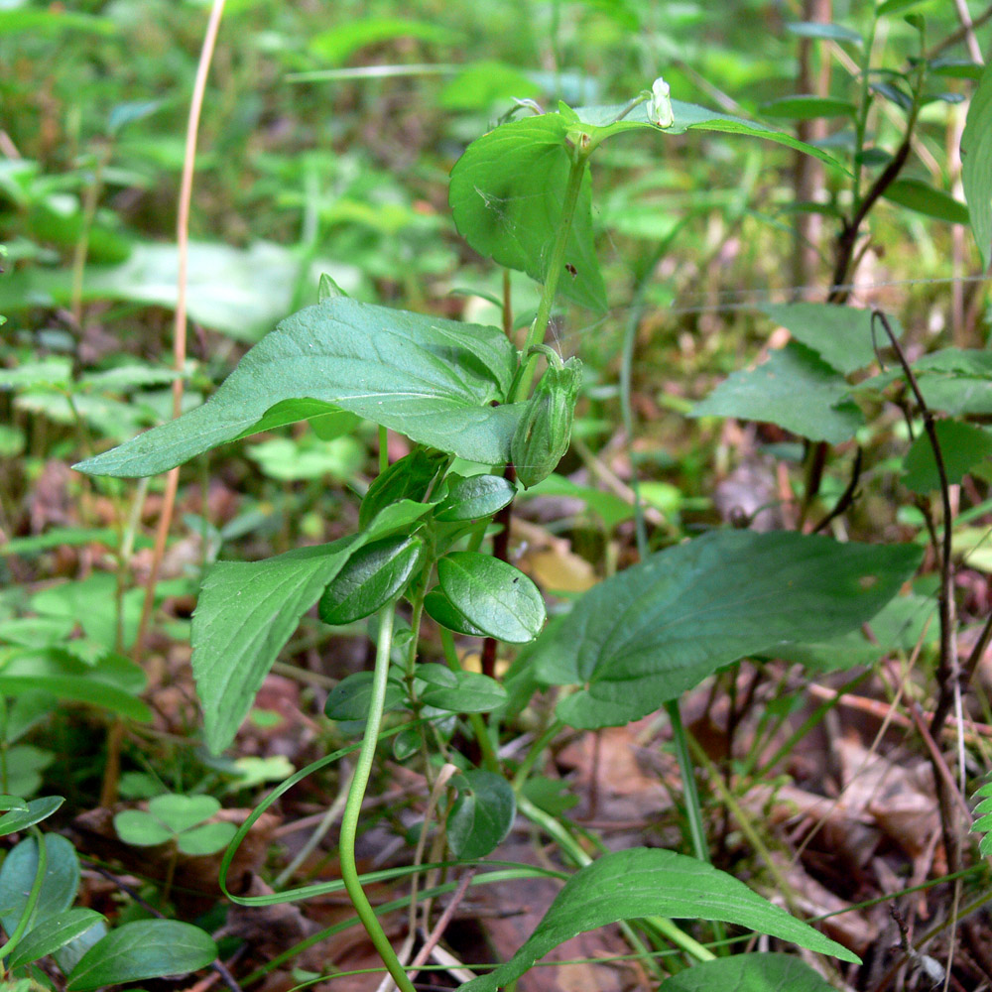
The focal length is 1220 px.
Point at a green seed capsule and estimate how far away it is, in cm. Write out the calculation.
Location: (547, 423)
Opposite edges: (524, 487), (569, 358)
Span in the image = √((569 − 524)² + (487 − 358)²) = 137 px
Actual span ≈ 1.3 cm
Distance = focal length × actual span / span in the image = 1220 × 1.3 / 137 = 11.6 cm
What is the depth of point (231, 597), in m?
0.109
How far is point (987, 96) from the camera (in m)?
0.126
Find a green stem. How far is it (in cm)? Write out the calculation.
Location: (552, 271)
Opposite edges: (518, 402), (583, 150)
Span in the image = √((583 − 518)² + (402 − 150)²) = 260 px
Actual span ≈ 2.7 cm
Distance = focal length × actual span / span in the image = 1220 × 2.7 / 260 = 12.7 cm
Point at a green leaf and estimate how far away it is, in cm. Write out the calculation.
Location: (357, 381)
Opposite edges: (79, 464), (512, 361)
Span in the image = √((512 − 79)² + (464 − 361)²) = 445 px
Actual span ≈ 4.3 cm
Distance = focal length × actual span / span in the image = 1220 × 4.3 / 445 = 11.8 cm
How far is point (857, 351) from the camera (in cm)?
16.2
